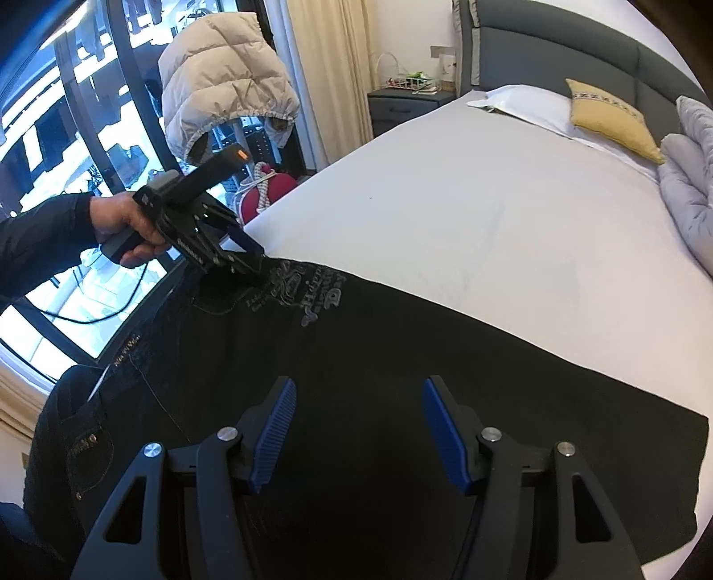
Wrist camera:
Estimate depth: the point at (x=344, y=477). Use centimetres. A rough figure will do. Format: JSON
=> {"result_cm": 17}
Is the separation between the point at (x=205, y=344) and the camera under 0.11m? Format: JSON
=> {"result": false}
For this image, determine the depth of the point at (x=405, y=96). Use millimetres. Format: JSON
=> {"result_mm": 1182}
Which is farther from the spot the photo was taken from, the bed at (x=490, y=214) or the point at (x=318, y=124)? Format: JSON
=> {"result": "point at (x=318, y=124)"}
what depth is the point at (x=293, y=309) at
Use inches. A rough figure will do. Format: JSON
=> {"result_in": 10}
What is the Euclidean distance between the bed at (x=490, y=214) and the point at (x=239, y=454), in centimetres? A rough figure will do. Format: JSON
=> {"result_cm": 38}
